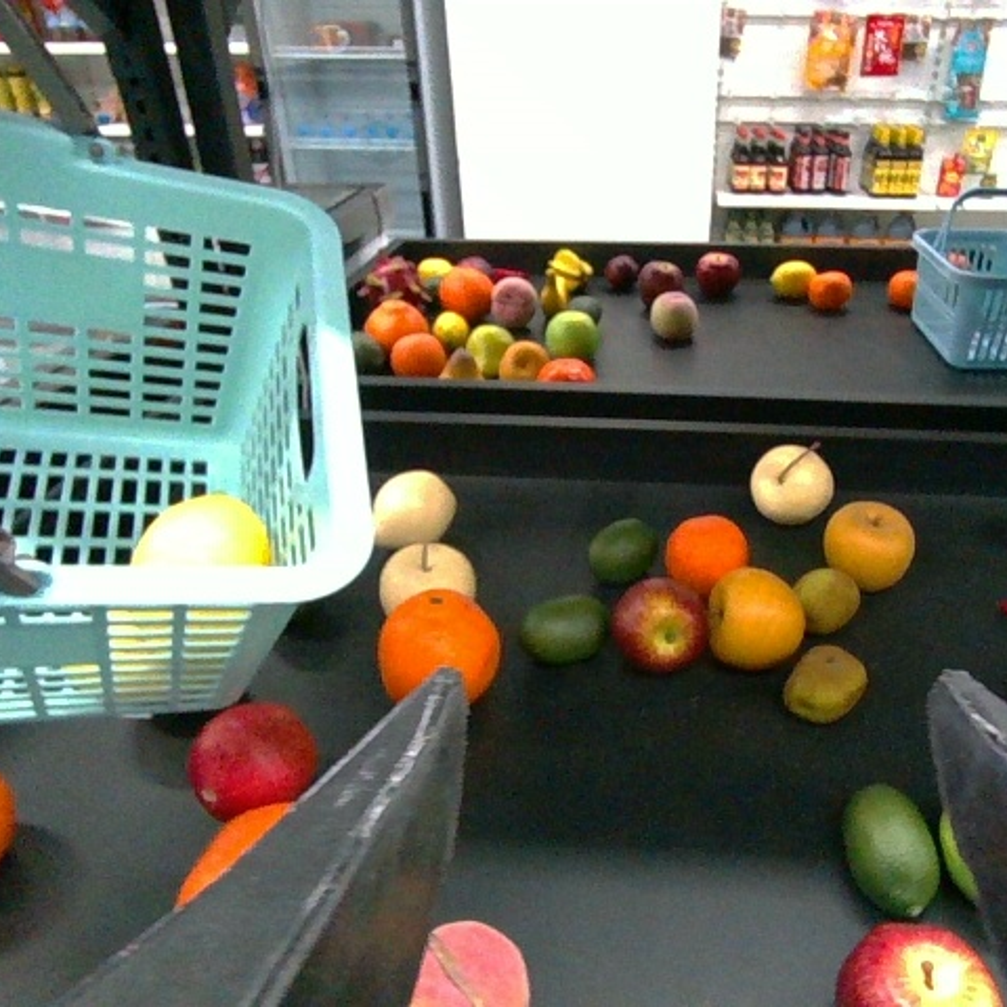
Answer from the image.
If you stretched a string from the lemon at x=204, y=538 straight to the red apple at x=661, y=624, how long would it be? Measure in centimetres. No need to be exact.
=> About 36 centimetres.
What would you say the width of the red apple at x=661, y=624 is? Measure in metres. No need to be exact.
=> About 0.08 metres.
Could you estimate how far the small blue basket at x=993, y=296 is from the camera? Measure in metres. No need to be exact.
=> About 1.31 metres.
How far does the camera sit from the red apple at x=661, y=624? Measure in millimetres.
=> About 675 millimetres.
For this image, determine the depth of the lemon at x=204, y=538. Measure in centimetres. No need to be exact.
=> About 43 centimetres.
